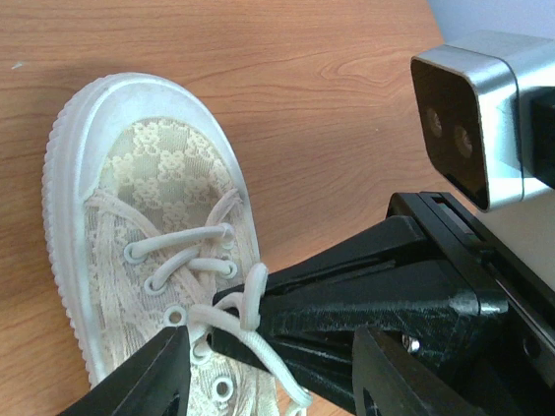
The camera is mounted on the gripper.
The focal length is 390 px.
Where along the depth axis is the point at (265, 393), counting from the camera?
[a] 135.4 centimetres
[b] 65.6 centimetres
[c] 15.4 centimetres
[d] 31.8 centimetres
c
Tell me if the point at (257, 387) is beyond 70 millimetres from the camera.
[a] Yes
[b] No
a
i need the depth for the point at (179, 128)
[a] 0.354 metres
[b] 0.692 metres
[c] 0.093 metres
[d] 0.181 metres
d
